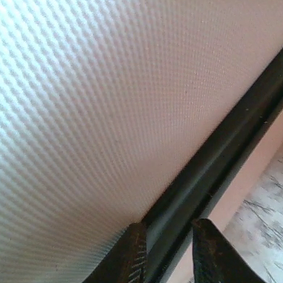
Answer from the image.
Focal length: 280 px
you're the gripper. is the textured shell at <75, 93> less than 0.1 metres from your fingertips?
Yes
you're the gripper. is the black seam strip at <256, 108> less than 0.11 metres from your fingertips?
Yes
